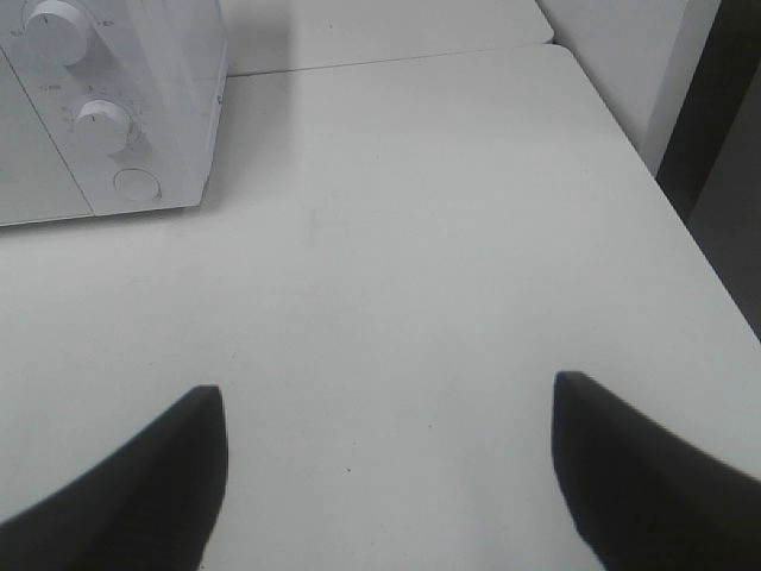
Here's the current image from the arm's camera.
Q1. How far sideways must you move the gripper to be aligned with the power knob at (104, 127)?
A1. left: 20 cm

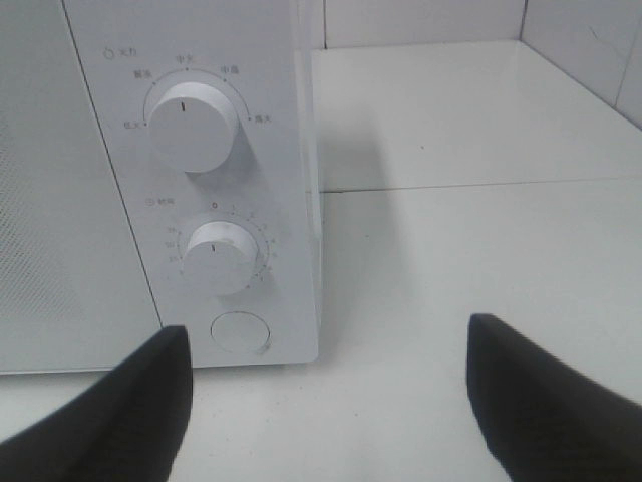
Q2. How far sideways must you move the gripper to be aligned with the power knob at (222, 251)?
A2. left: 5 cm

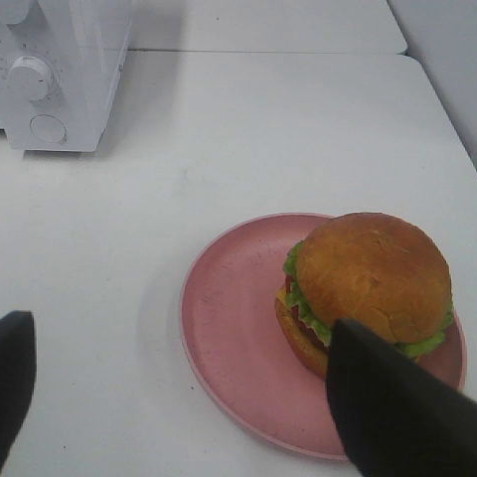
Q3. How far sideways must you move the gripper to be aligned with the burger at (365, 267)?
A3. right: 10 cm

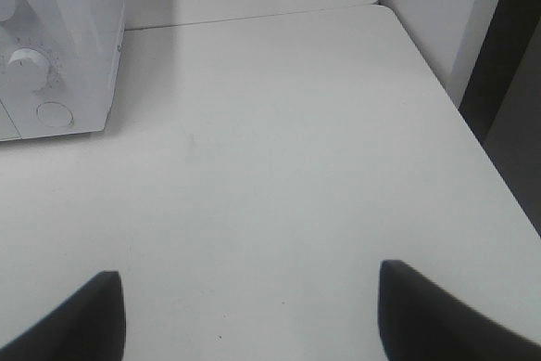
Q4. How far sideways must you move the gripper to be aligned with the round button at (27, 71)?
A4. left: 20 cm

